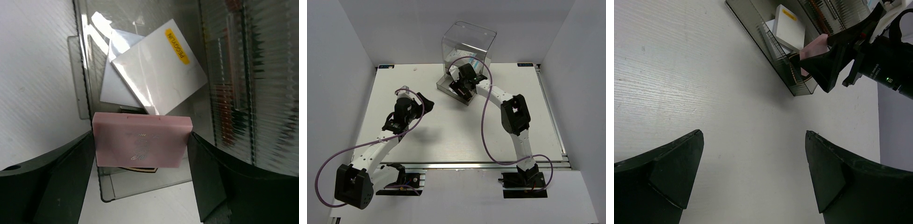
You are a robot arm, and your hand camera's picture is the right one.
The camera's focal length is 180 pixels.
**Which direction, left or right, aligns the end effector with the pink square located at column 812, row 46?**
right

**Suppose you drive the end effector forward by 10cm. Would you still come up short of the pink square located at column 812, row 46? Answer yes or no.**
Yes

